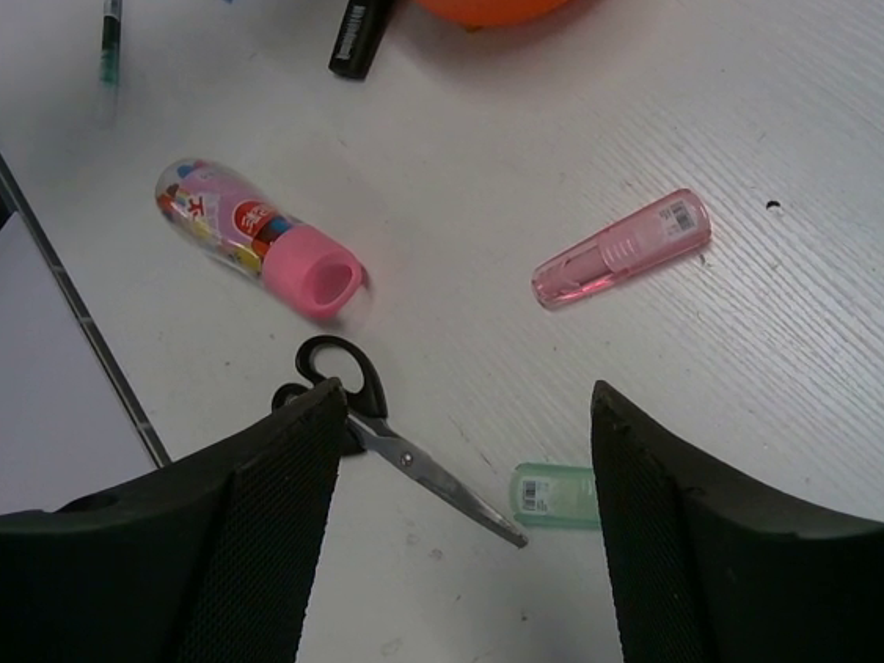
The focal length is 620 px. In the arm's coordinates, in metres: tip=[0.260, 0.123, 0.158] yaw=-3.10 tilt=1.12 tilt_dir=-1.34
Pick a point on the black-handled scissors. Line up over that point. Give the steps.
Black-handled scissors: at (371, 434)
Where the gripper would land: (588, 421)
Error right in the picture ≈ -0.114 m
Error up in the picture ≈ -0.006 m
Picture right, in the arm's axes = (cos(yaw), sin(yaw)) = (cos(-3.10), sin(-3.10)) = (-0.999, -0.042)
Picture up, in the arm's axes = (-sin(yaw), cos(yaw)) = (0.042, -0.999)
Move = error right · picture right + error up · picture up = -0.114 · (-0.999, -0.042) + (-0.006) · (0.042, -0.999) = (0.114, 0.011) m
New position = tip + move = (0.260, 0.123) + (0.114, 0.011) = (0.374, 0.134) m
Length of the move = √(0.114² + 0.011²) = 0.115 m
Lined up before moving (within 0.02 m)? 0.115 ≥ 0.02, so no
